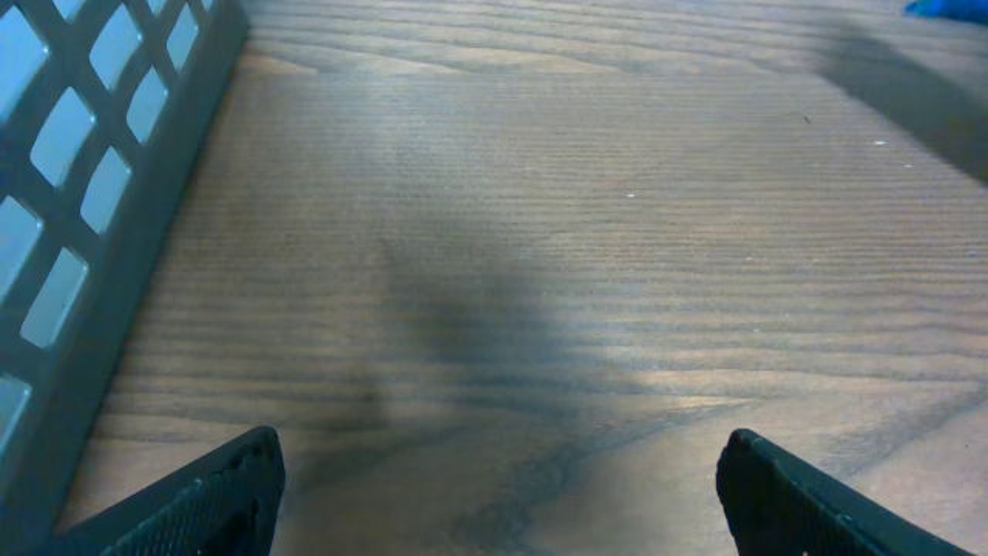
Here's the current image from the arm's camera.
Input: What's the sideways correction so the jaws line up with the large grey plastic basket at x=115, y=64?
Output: Centering the tool tip on the large grey plastic basket calls for a sideways translation of 11.2cm to the left.
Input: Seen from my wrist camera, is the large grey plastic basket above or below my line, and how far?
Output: Relative to where the jaws point in the wrist view, the large grey plastic basket is 6.5cm up.
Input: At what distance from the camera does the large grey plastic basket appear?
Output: The distance from the camera to the large grey plastic basket comes out to 14.6cm.
